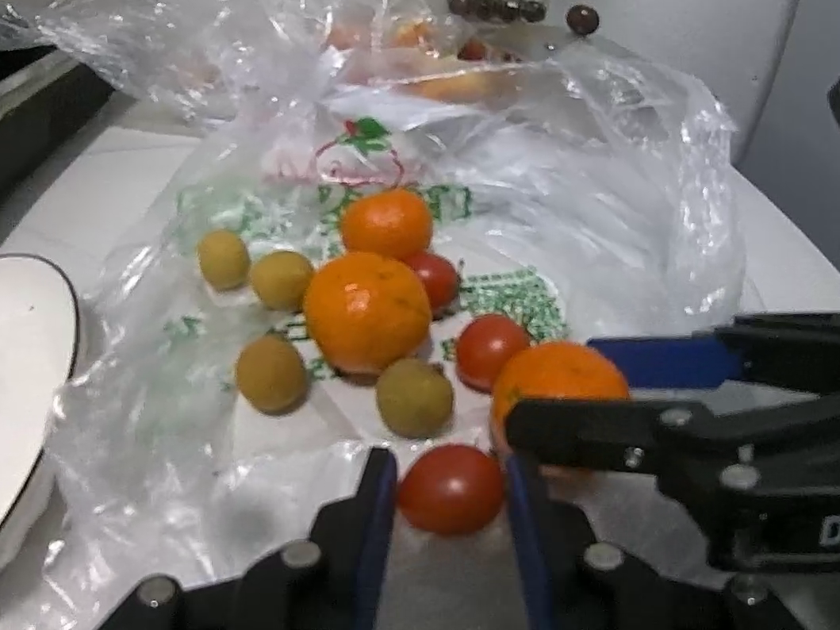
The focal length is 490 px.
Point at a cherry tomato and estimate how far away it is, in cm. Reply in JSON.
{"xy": [452, 488], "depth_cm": 11.6}
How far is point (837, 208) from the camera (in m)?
0.435
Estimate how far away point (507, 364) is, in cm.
15.5
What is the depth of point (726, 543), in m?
0.068
